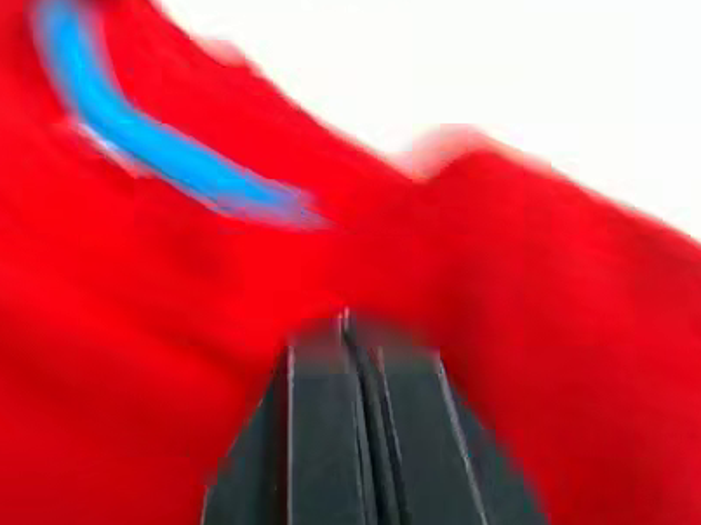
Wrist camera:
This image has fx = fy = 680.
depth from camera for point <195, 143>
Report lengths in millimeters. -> 138mm
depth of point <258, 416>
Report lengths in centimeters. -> 7.0cm
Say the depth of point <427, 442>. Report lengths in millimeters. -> 64mm
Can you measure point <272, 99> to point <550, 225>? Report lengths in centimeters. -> 7.3cm
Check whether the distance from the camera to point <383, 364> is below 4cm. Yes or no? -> no
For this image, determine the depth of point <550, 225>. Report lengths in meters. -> 0.108m
